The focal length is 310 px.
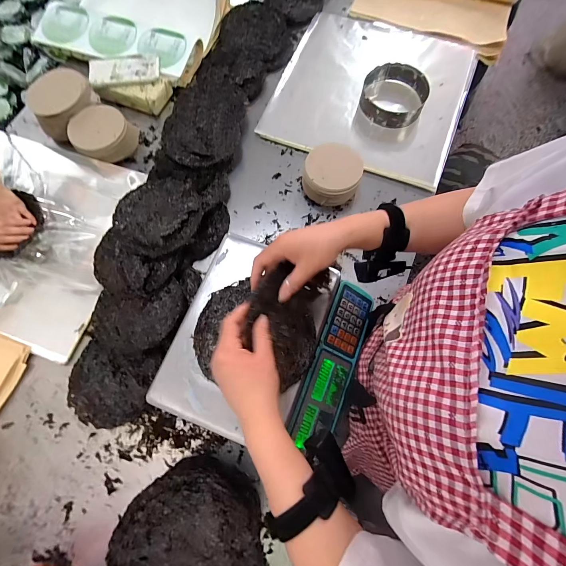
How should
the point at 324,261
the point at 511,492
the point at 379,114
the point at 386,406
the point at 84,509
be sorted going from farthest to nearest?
the point at 379,114
the point at 84,509
the point at 324,261
the point at 386,406
the point at 511,492

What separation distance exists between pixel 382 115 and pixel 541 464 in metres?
0.851

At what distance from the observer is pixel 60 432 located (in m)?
0.629

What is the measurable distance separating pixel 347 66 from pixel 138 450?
3.722 feet

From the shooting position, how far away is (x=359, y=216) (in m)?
0.396

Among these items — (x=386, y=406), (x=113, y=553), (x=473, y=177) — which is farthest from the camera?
(x=473, y=177)

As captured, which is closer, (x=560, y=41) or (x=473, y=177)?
(x=473, y=177)

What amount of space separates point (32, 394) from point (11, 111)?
1654 mm

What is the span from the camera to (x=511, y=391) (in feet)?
0.639

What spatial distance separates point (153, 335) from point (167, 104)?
65.7 centimetres

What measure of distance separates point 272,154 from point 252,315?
60.7 centimetres

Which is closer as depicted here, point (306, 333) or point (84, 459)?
point (306, 333)

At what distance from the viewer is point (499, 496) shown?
17.6 centimetres

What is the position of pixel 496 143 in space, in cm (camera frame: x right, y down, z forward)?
(112.5, -73.8, 162.1)

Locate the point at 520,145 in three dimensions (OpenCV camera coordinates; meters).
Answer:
(1.262, -0.731, 1.634)

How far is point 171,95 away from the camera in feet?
2.821

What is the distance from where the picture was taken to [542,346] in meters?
0.194

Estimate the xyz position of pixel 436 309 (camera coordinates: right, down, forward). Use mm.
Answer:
(126, 22, 253)

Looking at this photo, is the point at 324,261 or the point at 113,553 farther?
the point at 113,553

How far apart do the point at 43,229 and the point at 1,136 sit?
0.385 meters

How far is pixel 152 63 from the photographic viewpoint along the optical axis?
84.0cm

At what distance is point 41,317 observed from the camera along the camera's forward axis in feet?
2.214

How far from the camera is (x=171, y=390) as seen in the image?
490 mm
